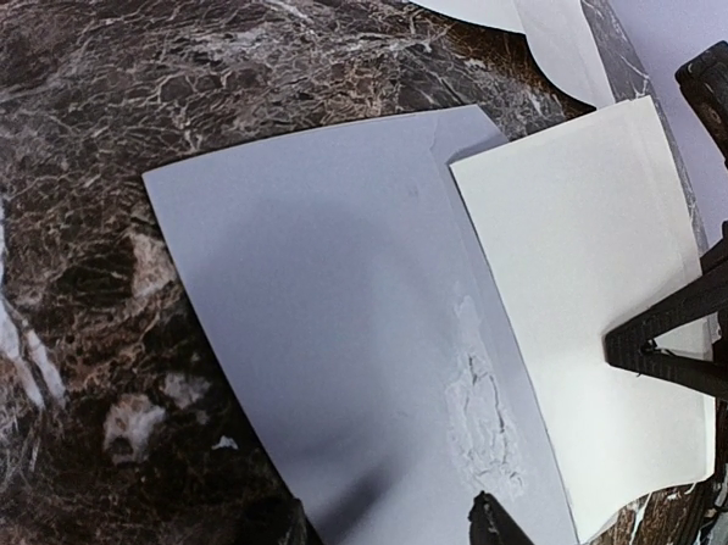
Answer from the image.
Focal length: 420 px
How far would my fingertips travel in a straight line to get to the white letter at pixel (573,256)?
Around 11.4 centimeters.
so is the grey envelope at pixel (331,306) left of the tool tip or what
Yep.
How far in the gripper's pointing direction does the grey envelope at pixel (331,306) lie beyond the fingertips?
Around 3.7 centimeters.
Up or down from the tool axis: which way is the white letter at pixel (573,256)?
Up.
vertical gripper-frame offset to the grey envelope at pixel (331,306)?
Up: 3.9 centimeters.
